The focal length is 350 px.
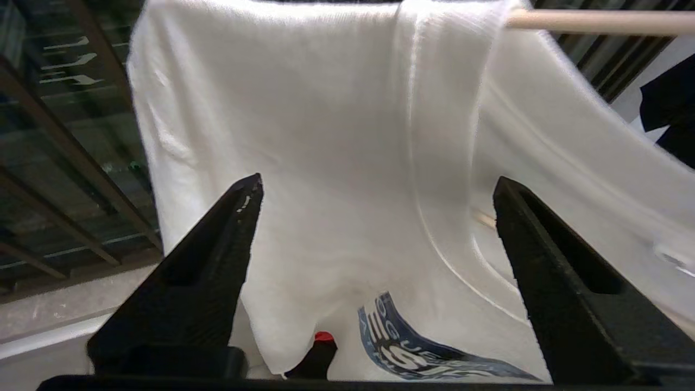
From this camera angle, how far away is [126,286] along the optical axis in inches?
40.81

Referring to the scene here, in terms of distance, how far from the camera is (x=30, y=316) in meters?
0.972

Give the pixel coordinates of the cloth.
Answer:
[326,136]
